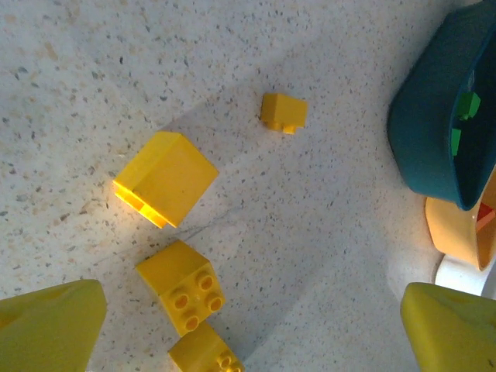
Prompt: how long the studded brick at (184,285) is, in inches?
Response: It's about 1.9 in long.

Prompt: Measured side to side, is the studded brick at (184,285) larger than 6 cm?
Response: no

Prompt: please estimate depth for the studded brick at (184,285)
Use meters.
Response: The camera is 0.157 m from the studded brick at (184,285).

